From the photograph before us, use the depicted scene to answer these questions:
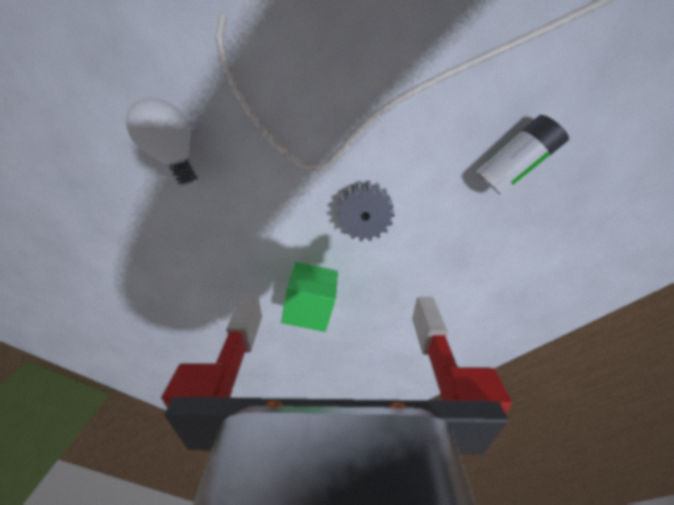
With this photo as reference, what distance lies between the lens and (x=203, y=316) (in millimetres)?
314

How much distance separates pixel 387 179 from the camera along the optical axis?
0.219 meters

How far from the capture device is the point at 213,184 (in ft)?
0.751

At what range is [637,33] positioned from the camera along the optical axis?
0.165 m

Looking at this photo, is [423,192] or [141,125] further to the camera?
[423,192]

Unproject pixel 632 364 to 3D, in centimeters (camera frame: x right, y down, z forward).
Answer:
(176.7, 67.3, 162.6)

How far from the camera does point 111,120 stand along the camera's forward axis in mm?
206

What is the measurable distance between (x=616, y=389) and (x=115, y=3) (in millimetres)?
2724

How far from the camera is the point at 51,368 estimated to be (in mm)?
1951

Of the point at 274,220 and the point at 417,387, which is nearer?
the point at 274,220

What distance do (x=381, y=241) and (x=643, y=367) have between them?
237.5cm

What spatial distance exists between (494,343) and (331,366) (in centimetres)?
19.7

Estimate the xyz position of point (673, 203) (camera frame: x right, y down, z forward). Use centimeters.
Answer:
(27.0, -4.0, 21.8)

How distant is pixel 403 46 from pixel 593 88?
130mm

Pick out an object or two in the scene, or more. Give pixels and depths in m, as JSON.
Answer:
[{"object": "cube", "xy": [310, 296], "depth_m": 0.232}, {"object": "bulb", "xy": [162, 136], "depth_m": 0.177}, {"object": "battery", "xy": [523, 153], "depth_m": 0.181}, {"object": "gear", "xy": [361, 204], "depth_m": 0.210}]

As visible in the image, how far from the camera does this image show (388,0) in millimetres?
163

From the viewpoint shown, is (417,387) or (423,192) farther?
(417,387)

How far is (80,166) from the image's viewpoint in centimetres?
22.6
